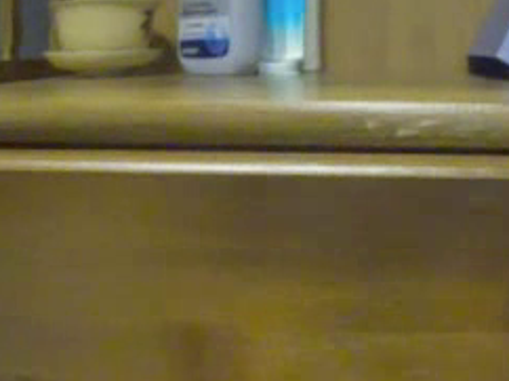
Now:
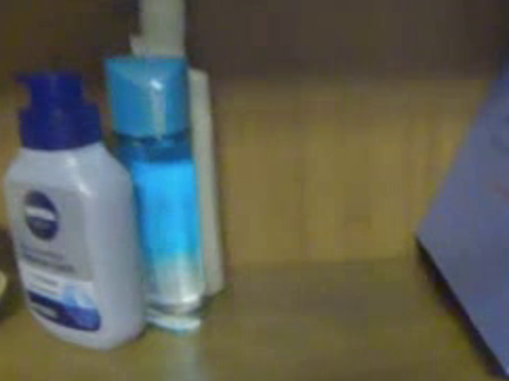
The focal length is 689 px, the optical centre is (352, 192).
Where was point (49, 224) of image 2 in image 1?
out of view
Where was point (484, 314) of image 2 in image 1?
[491, 45]
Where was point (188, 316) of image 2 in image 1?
[292, 69]
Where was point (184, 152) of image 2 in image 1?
out of view
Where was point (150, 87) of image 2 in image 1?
out of view
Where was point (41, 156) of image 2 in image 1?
out of view
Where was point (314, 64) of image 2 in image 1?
out of view
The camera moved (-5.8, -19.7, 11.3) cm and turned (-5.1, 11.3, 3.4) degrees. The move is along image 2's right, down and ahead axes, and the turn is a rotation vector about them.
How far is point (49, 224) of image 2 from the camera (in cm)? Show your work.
Same point in image 1: out of view, so can't triangulate
Depth by eye ≈ 26.3 cm
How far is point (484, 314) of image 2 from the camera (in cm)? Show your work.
Same point in image 1: (491, 45)
Lens distortion: too large to triangulate
Depth by eye ≈ 28.1 cm
